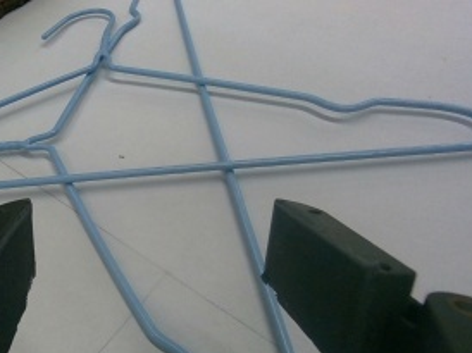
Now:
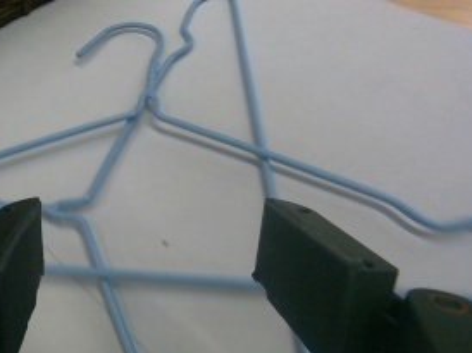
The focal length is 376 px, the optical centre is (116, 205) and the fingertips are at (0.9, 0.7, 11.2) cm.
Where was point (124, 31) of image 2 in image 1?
[83, 18]
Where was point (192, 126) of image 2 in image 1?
[140, 70]
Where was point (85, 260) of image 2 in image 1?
[51, 174]
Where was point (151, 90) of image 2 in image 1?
[105, 52]
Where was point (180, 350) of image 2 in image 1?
[136, 227]
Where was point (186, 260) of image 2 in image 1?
[140, 165]
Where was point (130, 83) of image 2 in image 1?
[88, 53]
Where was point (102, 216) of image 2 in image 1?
[68, 145]
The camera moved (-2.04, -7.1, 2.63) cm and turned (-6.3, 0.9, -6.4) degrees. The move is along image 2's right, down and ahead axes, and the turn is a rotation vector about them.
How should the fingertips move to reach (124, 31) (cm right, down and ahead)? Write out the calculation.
Same point in image 1: (83, 18)
Lens distortion: small
With the camera's turn undone = (83, 18) rotated by (6.3, -0.9, 6.4) degrees = (100, -40)
Disparity in y = -40 - 31 = -71 px
Pixels from centre = -40 - 205 = -245 px
Depth = (focal length * move down - pixels from centre * move ahead) / disparity = (376 * (-7.1) - (-245) * 2.63) / (-71) = (-2669.6 - (-644.35)) / (-71) = -2025.25 / (-71) = 28.5 cm
Right of the camera = (x - centre x) * depth / focal length = (124 - 116) * 28.5 / 376 = 0.6 cm
Down from the camera = (y - centre y) * depth / focal length = (31 - 205) * 28.5 / 376 = -13.2 cm
Offset = (right, down, depth) - fingertips = (0.6, -13.2, 28.5) - (0.9, 0.7, 11.2) = (-0.3, -13.9, 17.3) cm
If I closed now, would that point be between the fingertips? no
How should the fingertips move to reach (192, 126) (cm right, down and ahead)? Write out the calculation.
Same point in image 1: (140, 70)
Lens distortion: small
With the camera's turn undone = (140, 70) rotated by (6.3, -0.9, 6.4) degrees = (153, 25)
Disparity in y = 25 - 126 = -101 px
Pixels from centre = 25 - 205 = -180 px
Depth = (focal length * move down - pixels from centre * move ahead) / disparity = (376 * (-7.1) - (-180) * 2.63) / (-101) = (-2669.6 - (-473.4)) / (-101) = -2196.2 / (-101) = 21.7 cm
Right of the camera = (x - centre x) * depth / focal length = (192 - 116) * 21.7 / 376 = 4.4 cm
Down from the camera = (y - centre y) * depth / focal length = (126 - 205) * 21.7 / 376 = -4.6 cm
Offset = (right, down, depth) - fingertips = (4.4, -4.6, 21.7) - (0.9, 0.7, 11.2) = (3.5, -5.3, 10.5) cm
If I closed now, would that point be between the fingertips? no
